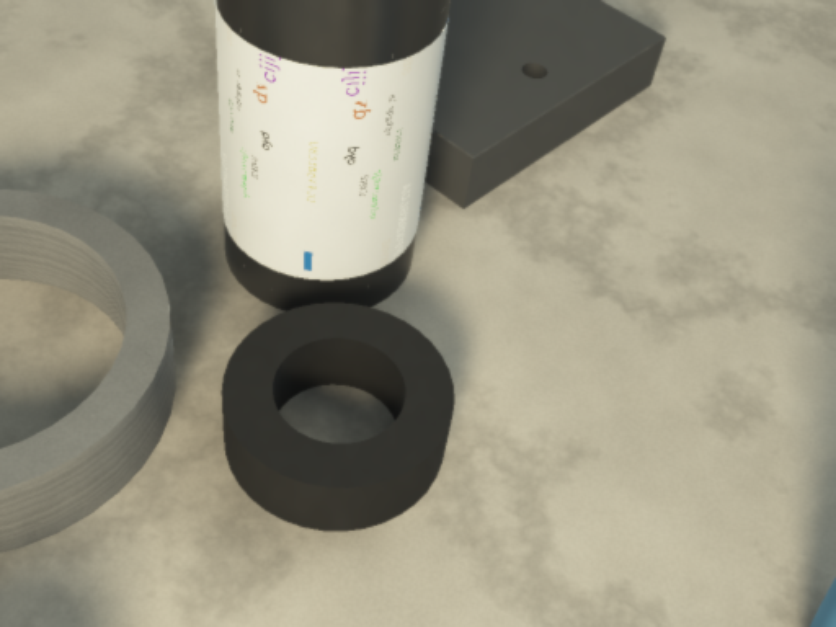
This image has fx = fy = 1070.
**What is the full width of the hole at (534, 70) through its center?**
9 mm

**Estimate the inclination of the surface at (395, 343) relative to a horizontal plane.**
0 degrees

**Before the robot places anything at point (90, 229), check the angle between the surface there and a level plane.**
0 degrees

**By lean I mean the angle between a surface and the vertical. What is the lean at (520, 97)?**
90 degrees

